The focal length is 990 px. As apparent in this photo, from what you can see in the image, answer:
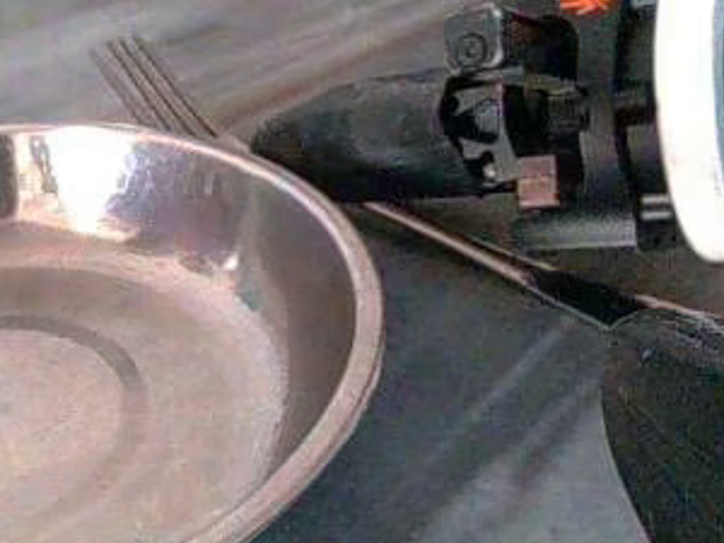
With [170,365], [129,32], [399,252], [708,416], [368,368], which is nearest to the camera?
[708,416]

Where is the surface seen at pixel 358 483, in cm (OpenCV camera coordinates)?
(-0.1, 4.0, 18.7)

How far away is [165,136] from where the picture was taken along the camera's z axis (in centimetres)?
22.9

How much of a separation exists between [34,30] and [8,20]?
0.064 feet

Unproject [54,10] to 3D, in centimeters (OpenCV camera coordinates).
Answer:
(-13.6, -11.6, 41.9)

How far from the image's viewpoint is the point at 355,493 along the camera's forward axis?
0.605 feet

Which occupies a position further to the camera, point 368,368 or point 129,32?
point 129,32

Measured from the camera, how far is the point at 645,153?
195 mm

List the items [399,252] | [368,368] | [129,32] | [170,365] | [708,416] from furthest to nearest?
[129,32]
[399,252]
[170,365]
[368,368]
[708,416]

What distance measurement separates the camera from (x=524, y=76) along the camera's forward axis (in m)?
0.20

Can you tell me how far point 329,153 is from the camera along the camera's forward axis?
0.24 meters

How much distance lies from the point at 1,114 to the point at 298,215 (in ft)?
0.54

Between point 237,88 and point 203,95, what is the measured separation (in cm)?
1.3

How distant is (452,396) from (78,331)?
8.3 centimetres

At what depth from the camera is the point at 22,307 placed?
0.22 metres

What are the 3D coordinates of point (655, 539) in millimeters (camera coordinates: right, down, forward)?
(27, 25, 97)

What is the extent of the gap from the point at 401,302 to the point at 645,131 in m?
0.07

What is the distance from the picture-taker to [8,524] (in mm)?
173

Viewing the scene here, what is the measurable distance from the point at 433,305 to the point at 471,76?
0.06 metres

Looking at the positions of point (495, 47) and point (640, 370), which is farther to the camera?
point (495, 47)

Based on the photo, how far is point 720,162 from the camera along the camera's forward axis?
0.18 metres

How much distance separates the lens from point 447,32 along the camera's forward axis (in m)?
0.20

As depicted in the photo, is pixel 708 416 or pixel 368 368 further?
pixel 368 368
